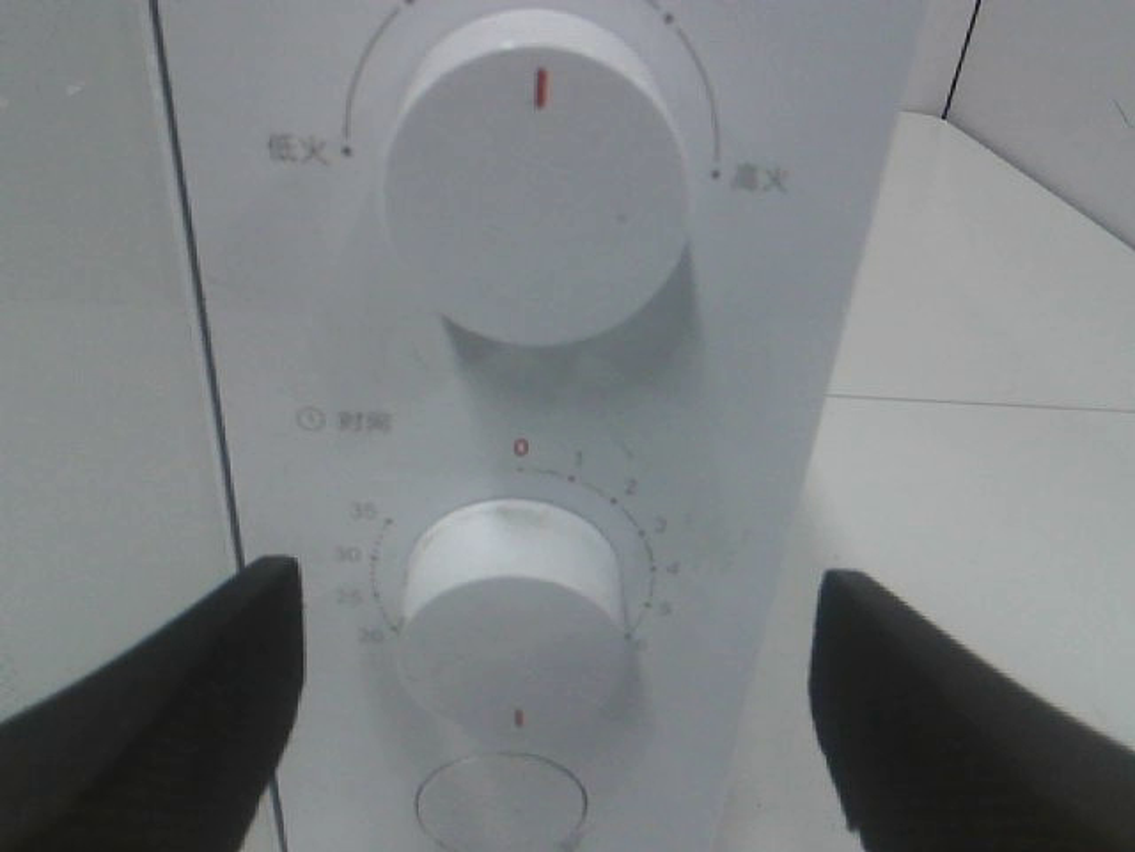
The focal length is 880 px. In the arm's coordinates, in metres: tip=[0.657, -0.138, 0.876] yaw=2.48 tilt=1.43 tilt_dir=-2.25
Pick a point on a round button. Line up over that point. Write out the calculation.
Round button: at (504, 810)
Where the gripper would land: below the image
Error right in the image: about -0.004 m
Error up in the image: about 0.028 m
Image right, in the arm's axes = (cos(yaw), sin(yaw)) = (cos(2.48), sin(2.48)) = (-0.789, 0.614)
Image up, in the arm's axes = (-sin(yaw), cos(yaw)) = (-0.614, -0.789)
Move = error right * image right + error up * image up = -0.004 * (-0.789, 0.614) + 0.028 * (-0.614, -0.789) = (-0.014, -0.025) m
Target = tip + move = (0.657, -0.138) + (-0.014, -0.025) = (0.643, -0.163) m
Distance to move = sqrt((-0.014)^2 + (-0.025)^2) = 0.029 m
Already lined up (within 0.02 m)? 0.029 >= 0.02, so no
